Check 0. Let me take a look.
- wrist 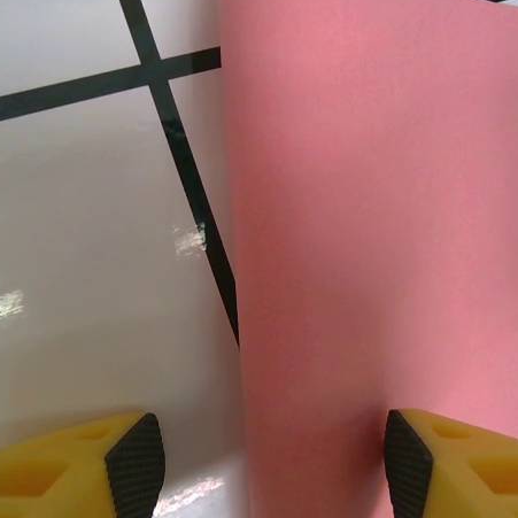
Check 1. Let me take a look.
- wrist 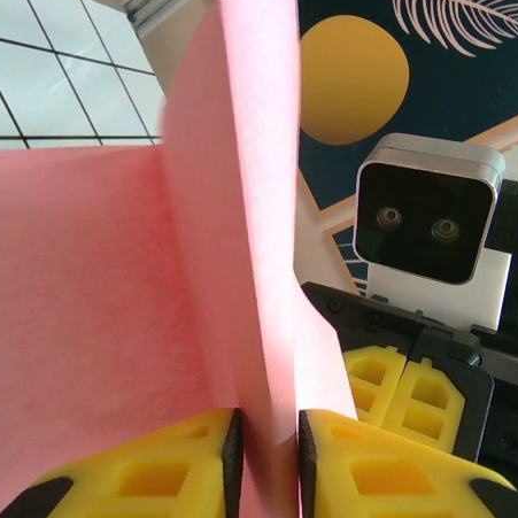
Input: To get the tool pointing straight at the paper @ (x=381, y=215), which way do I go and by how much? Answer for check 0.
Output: right: 2.4 cm, up: 3.7 cm
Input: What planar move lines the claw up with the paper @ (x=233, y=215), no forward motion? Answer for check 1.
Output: left: 0.6 cm, up: 4.7 cm
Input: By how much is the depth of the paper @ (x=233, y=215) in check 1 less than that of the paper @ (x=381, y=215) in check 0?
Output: 2.7 cm
